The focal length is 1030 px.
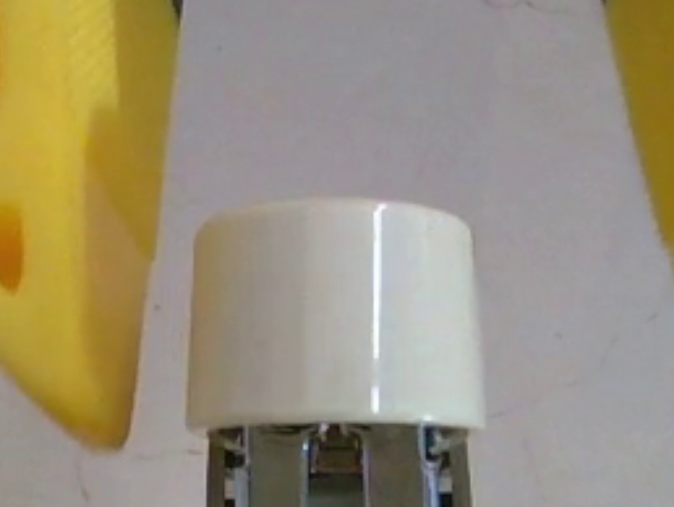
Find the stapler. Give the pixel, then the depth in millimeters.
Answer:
[335,348], 70 millimeters

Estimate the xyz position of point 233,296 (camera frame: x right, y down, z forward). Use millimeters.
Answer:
(-7, 3, 73)

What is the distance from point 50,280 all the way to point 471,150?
1.140ft

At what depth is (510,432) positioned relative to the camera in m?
0.32

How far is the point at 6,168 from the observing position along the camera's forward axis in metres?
0.07

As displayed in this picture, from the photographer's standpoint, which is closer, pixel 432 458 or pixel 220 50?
pixel 432 458

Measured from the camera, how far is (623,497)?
29.9 cm

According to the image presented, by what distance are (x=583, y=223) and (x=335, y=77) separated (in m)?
0.13

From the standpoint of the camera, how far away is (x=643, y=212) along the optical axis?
0.38 meters

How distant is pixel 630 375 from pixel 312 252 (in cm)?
27.8

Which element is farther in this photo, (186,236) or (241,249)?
(186,236)

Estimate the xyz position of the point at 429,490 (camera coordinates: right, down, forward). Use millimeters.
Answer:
(7, 17, 73)

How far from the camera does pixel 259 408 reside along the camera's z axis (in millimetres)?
70

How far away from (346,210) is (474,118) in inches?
14.08

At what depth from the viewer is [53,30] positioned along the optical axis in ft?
0.23

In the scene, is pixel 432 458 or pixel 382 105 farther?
pixel 382 105

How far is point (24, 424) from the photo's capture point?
0.32 meters

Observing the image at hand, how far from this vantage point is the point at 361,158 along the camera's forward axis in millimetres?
407
